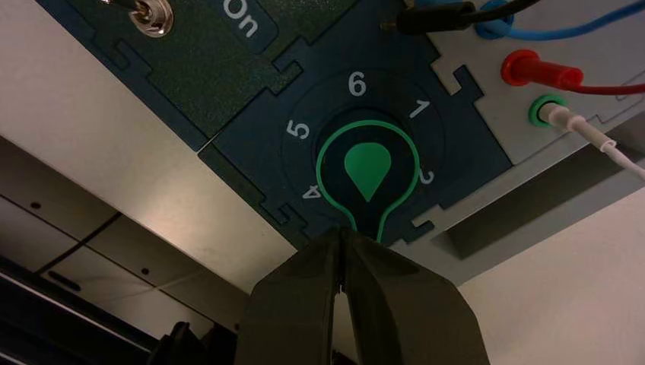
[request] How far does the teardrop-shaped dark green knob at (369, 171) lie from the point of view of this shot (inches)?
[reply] Roughly 5.1 in
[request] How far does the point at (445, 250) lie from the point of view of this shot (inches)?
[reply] Roughly 6.7 in
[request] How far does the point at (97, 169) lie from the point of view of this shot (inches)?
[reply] Roughly 10.1 in
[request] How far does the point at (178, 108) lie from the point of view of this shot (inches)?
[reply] Roughly 5.7 in
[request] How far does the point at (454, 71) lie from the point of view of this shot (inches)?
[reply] Roughly 5.2 in
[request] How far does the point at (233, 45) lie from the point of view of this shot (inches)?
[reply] Roughly 5.2 in
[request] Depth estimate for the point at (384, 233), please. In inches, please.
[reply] Roughly 6.5 in
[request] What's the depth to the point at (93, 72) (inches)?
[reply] Roughly 8.8 in
